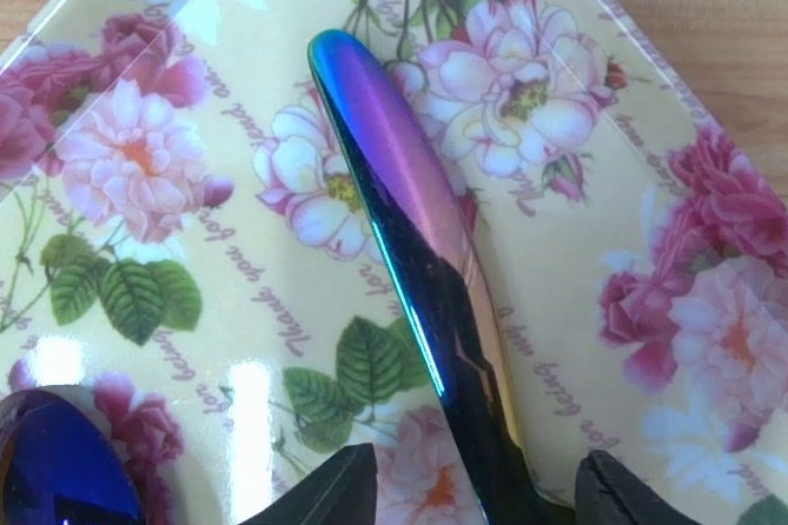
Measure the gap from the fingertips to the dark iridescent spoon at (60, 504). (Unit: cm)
8.3
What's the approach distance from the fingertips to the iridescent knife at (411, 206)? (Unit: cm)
3.2
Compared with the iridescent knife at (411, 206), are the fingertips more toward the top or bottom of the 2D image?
bottom
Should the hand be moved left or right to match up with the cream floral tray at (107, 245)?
left
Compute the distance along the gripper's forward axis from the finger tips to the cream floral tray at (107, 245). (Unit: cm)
4.0
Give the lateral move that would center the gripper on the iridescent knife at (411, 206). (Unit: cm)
1.2 to the left
